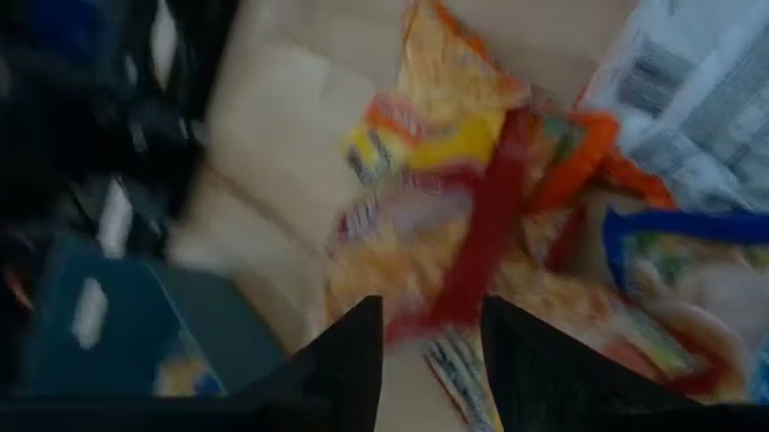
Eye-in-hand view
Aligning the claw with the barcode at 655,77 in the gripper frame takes 9.0 centimetres to the right and 5.9 centimetres up.
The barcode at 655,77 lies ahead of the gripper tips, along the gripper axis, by 8.3 centimetres.
